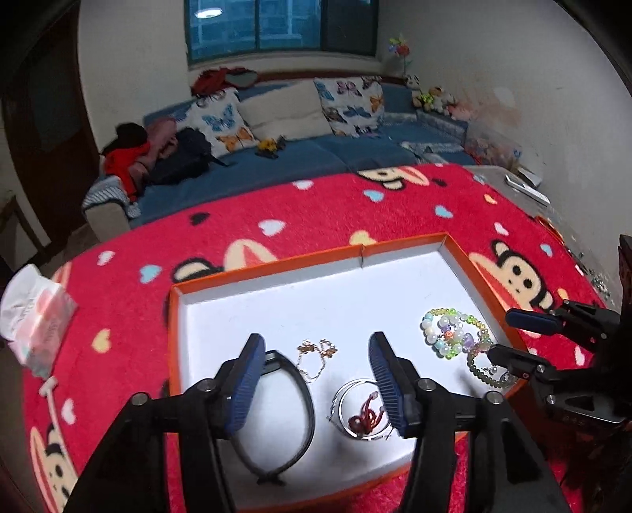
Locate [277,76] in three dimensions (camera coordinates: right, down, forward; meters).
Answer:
(-0.321, -1.598, 1.455)

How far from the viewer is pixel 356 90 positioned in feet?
4.723

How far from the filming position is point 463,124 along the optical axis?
1.434 meters

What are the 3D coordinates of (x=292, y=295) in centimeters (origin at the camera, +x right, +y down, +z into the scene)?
(-2.3, 2.0, 22.9)

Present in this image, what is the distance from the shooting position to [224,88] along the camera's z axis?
1207 millimetres

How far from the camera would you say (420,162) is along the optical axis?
1339 mm

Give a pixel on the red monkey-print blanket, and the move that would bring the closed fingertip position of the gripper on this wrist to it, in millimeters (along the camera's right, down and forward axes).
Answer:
(316,205), offset (0, -130, 198)

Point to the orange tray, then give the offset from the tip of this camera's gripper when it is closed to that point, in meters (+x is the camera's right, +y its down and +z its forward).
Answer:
[458, 253], offset (0.165, -0.059, 0.117)

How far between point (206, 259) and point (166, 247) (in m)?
0.074

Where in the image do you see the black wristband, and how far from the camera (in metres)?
[292, 414], 0.160 metres

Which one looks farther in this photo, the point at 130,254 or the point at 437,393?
the point at 130,254

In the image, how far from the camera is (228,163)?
3.852 feet

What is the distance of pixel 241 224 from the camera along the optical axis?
30.1 cm

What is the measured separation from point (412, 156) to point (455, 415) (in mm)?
1607

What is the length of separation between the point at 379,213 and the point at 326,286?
15.0cm

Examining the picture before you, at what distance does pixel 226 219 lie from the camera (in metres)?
0.309

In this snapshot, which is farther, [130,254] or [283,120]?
[283,120]

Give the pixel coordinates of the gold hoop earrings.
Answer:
(316,355)

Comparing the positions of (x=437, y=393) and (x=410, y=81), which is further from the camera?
(x=410, y=81)

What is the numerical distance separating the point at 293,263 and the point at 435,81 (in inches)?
98.96

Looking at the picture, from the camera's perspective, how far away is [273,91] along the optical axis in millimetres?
1268
